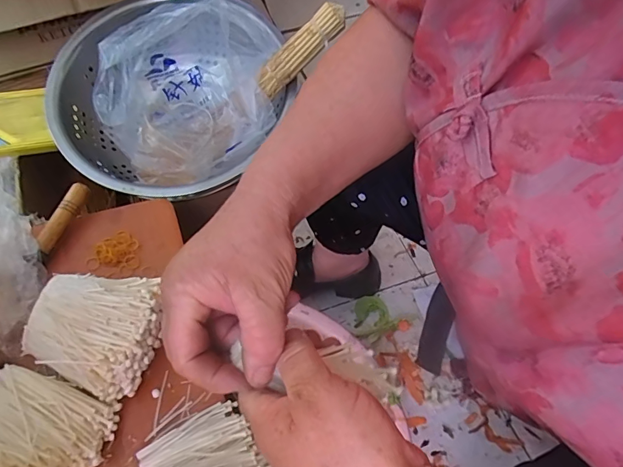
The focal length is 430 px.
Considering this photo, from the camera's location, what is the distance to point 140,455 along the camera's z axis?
38.4cm

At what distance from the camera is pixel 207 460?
0.378 m

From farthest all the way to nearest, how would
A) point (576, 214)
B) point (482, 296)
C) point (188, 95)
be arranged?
point (188, 95) > point (482, 296) > point (576, 214)

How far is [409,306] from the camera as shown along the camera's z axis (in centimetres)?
79.7

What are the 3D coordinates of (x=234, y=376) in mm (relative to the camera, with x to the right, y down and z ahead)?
(-45, 83, 247)

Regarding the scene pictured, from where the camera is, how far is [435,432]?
2.279 ft

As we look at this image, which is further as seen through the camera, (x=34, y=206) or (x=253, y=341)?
(x=34, y=206)

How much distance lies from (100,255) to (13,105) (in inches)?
13.36

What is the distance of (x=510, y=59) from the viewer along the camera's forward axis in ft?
0.681

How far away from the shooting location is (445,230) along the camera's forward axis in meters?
0.255

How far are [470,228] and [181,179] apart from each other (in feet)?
1.517

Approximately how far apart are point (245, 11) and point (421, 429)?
69.3 centimetres

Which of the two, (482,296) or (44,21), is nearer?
(482,296)

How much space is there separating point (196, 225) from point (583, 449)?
1.769ft

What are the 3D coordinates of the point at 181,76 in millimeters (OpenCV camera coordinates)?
(-180, -218, 583)

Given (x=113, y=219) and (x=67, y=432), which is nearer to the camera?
(x=67, y=432)

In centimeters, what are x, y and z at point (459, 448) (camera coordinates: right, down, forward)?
(22.5, 32.9, 68.0)

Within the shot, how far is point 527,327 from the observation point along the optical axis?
20.4 cm

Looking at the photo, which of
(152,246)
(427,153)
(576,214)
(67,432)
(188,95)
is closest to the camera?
(576,214)

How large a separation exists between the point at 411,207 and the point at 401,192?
0.073ft

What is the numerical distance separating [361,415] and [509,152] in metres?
0.142

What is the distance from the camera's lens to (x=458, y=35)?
233mm

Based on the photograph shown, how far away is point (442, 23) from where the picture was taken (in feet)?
0.764
